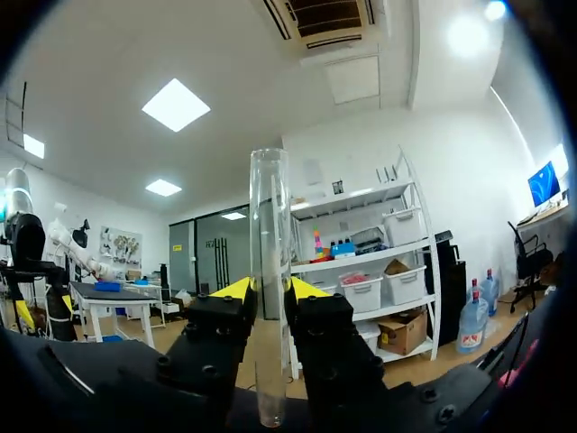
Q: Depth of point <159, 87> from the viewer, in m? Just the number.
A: 1.38
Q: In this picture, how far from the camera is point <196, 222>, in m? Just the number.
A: 4.28
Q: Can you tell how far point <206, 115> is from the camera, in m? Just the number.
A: 1.96
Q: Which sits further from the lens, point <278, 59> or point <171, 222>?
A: point <171, 222>
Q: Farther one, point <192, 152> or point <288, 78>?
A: point <192, 152>
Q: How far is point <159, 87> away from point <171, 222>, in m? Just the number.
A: 4.04
